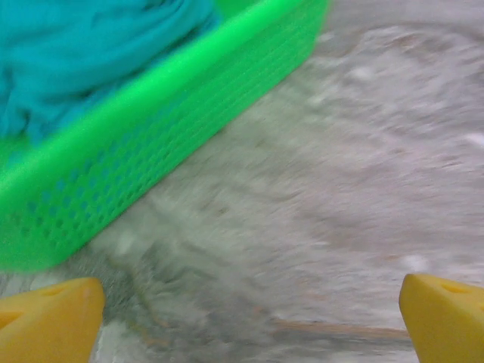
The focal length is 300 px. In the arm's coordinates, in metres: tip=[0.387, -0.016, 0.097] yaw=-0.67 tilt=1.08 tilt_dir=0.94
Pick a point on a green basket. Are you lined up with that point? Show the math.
Green basket: at (72, 183)
Going straight down, the gripper lands at: (261, 335)
Gap right in the picture ≈ -0.076 m
Gap up in the picture ≈ 0.047 m
Picture right, in the arm's axes = (cos(yaw), sin(yaw)) = (cos(-0.67), sin(-0.67)) = (0.784, -0.621)
Picture up, in the arm's axes = (-sin(yaw), cos(yaw)) = (0.621, 0.784)
Move = gap right × picture right + gap up × picture up = -0.076 × (0.784, -0.621) + 0.047 × (0.621, 0.784) = (-0.030, 0.084) m
New position = tip + move = (0.387, -0.016) + (-0.030, 0.084) = (0.357, 0.068) m
Distance to move = √((-0.030)² + 0.084²) = 0.089 m
Lined up (within 0.02 m)? 0.089 ≥ 0.02, so no
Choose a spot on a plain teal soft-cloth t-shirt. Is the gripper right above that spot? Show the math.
Plain teal soft-cloth t-shirt: at (69, 52)
Going straight down, the gripper lands at: (261, 335)
Gap right in the picture ≈ -0.118 m
Gap up in the picture ≈ 0.154 m
Picture right, in the arm's axes = (cos(yaw), sin(yaw)) = (cos(-0.67), sin(-0.67)) = (0.784, -0.621)
Picture up, in the arm's axes = (-sin(yaw), cos(yaw)) = (0.621, 0.784)
Move = gap right × picture right + gap up × picture up = -0.118 × (0.784, -0.621) + 0.154 × (0.621, 0.784) = (0.003, 0.194) m
New position = tip + move = (0.387, -0.016) + (0.003, 0.194) = (0.390, 0.178) m
Distance to move = √(0.003² + 0.194²) = 0.194 m
Lined up (within 0.02 m)? 0.194 ≥ 0.02, so no
